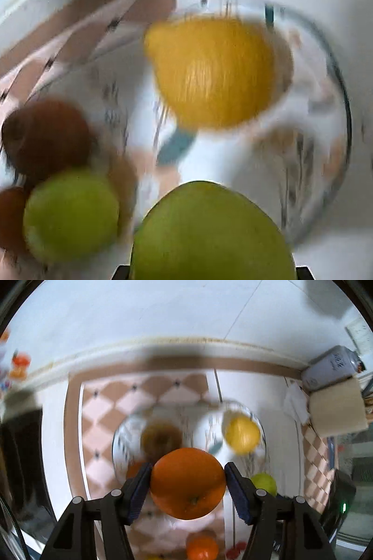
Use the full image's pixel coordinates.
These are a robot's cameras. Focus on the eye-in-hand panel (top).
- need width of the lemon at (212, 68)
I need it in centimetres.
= 5.8
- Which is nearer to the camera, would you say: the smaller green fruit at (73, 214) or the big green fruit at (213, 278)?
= big green fruit
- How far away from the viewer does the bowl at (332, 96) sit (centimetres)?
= 15.5
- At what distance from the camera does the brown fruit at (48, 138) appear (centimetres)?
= 19.6
